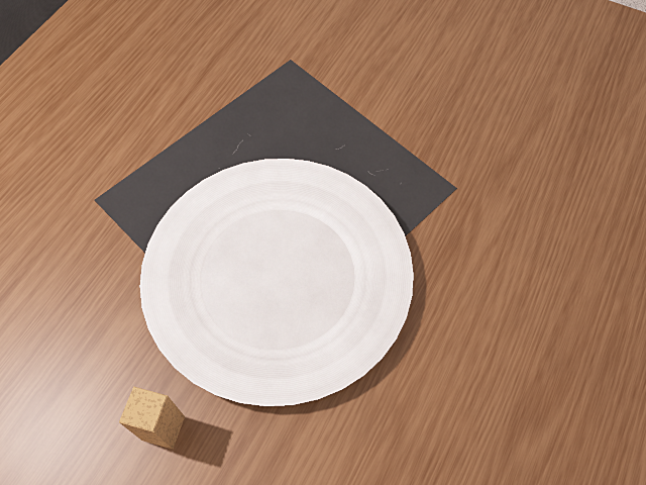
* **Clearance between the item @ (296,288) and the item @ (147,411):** 2.5cm
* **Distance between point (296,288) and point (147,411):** 17.8cm
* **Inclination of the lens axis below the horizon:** 62 deg
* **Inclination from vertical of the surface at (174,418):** 0 deg
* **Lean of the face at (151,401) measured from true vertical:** 90 deg
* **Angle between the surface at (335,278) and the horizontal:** 0 deg
